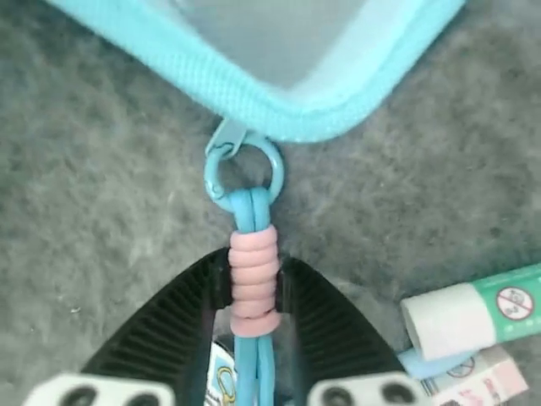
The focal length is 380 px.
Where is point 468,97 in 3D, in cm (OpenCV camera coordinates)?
(5.4, -3.0, 10.9)

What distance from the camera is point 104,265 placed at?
0.127 metres

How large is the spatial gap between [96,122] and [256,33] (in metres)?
0.052

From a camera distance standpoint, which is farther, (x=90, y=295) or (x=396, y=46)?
(x=90, y=295)

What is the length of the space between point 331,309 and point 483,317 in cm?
5.1

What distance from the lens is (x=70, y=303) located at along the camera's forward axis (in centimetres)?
13.2

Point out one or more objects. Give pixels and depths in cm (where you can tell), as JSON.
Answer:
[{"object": "zipper ring", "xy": [244, 173]}, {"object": "green-and-white glue stick", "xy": [474, 312], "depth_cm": 11.7}, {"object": "pink-beaded blue cord", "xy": [254, 283]}]

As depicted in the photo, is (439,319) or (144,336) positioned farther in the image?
(439,319)

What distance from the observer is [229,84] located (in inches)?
3.45

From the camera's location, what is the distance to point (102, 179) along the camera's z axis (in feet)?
0.382

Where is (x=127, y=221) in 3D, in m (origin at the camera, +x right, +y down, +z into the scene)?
(-0.048, 0.006, 0.121)

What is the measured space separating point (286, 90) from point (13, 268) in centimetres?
10.7

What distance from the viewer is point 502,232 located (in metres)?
0.124

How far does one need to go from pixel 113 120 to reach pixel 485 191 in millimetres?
114

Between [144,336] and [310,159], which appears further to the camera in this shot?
[310,159]

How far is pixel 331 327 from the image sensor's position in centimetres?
9.6

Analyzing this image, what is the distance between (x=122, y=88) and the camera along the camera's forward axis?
0.351 ft

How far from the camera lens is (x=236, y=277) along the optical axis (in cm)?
11.8
